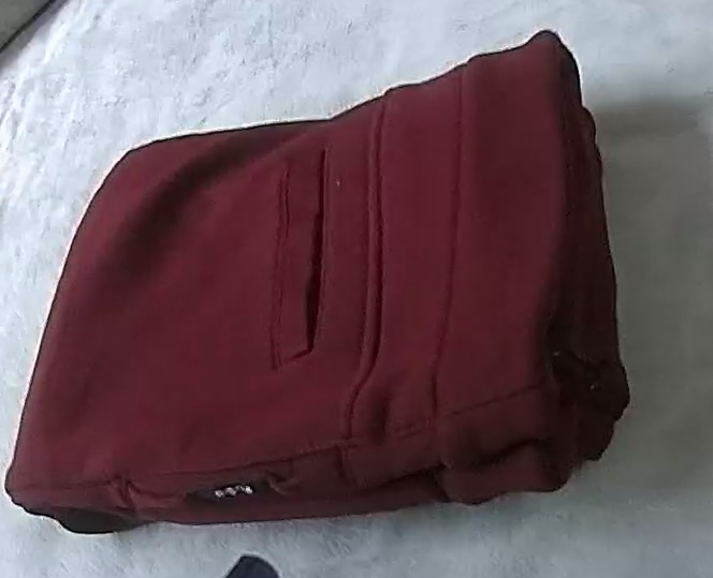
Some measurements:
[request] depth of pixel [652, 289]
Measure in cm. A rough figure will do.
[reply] 26
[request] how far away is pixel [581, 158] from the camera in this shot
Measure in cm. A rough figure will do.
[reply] 26
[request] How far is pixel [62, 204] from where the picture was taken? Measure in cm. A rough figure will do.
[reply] 50
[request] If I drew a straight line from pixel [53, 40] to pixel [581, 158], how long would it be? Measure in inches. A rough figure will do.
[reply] 28
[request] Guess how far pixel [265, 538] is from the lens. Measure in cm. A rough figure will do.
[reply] 29
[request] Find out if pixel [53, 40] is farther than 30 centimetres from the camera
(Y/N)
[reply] Y
